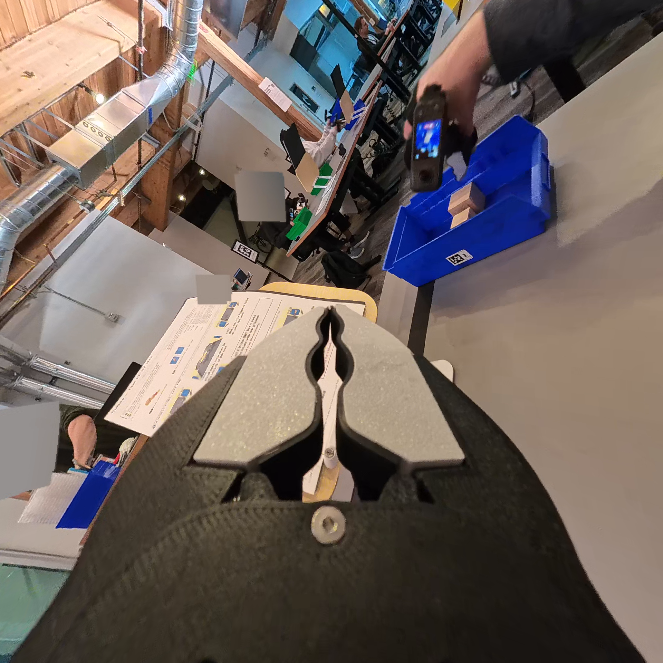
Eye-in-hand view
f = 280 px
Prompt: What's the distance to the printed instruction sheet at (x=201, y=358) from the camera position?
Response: 18.9 in

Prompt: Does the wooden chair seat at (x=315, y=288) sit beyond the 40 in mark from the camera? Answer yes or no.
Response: no

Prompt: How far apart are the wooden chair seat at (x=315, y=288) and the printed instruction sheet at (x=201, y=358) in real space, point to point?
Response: 9.2 in

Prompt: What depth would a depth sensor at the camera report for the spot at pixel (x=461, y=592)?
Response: 1.6 in

